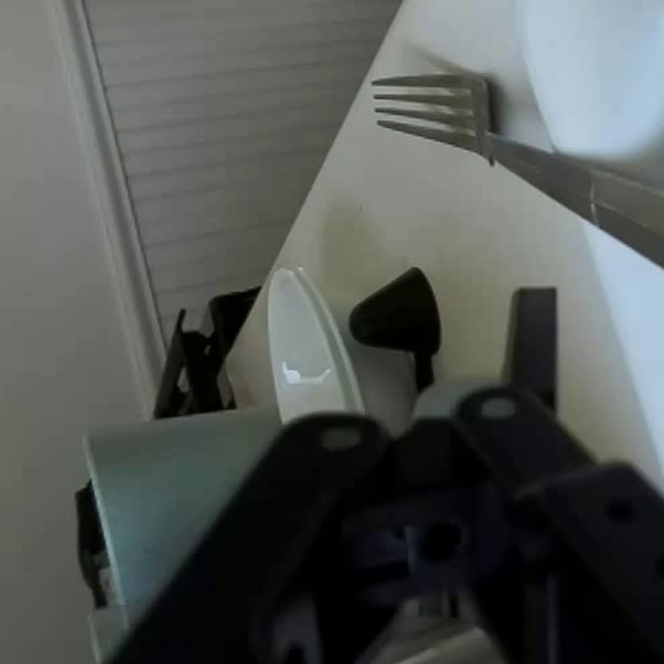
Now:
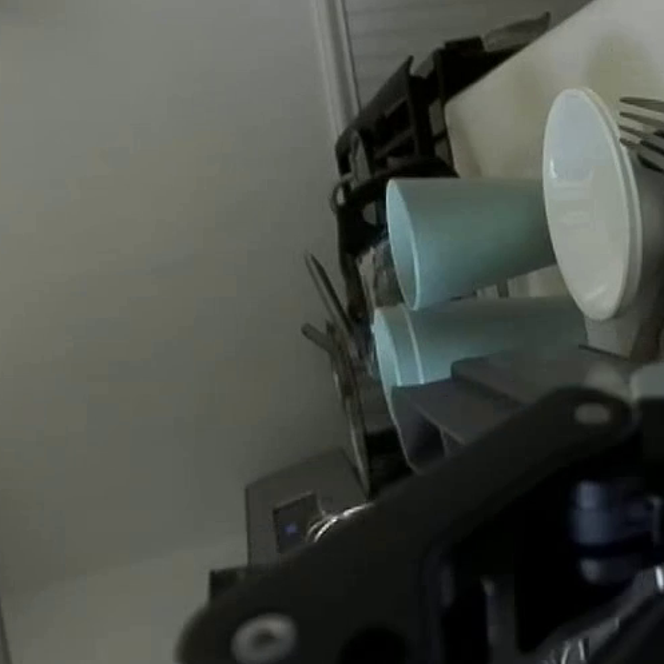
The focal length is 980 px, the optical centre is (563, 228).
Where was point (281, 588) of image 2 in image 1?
on the gripper
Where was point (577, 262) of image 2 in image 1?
hidden
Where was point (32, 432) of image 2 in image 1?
out of view
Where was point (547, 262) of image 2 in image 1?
hidden
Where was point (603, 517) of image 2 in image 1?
on the gripper
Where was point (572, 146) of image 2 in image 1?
[298, 347]
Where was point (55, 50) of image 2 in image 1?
out of view
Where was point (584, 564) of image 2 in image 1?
on the gripper
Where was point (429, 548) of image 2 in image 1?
on the gripper
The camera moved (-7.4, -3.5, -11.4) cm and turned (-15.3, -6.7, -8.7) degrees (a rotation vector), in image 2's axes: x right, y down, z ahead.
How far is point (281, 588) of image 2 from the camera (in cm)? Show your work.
Match in image 1: it moves with the camera, so can't triangulate
Estimated depth ≈ 9.1 cm
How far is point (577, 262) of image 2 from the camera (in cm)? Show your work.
Match in image 1: hidden, so can't triangulate
Estimated depth ≈ 59.8 cm
